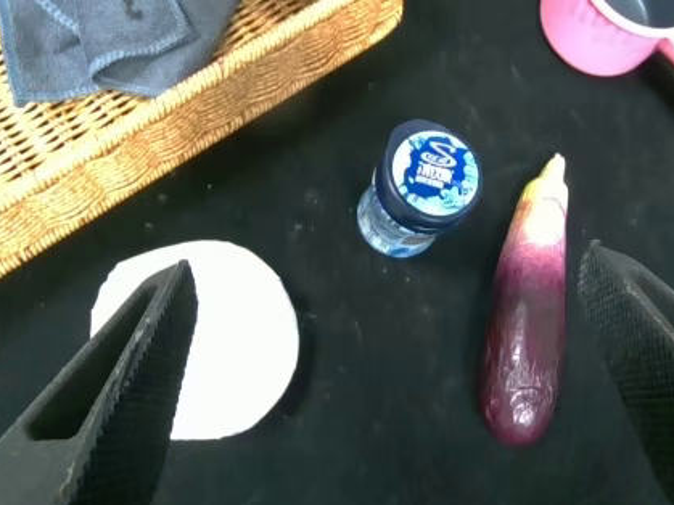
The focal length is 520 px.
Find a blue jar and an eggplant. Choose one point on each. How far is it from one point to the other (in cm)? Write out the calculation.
Blue jar: at (420, 185), depth: about 22.6 cm
Eggplant: at (525, 312), depth: about 26.9 cm
Gap across the image: about 8.3 cm
Depth gap = 26.9 - 22.6 = 4.3 cm
Distance = sqrt(gap across the image^2 + depth gap^2) = sqrt(8.3^2 + 4.3^2) = 9.3 cm
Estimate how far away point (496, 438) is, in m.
0.295
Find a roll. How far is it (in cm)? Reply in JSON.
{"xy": [219, 338], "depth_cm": 26.6}
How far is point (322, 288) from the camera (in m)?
0.296
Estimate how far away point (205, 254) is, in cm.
25.9
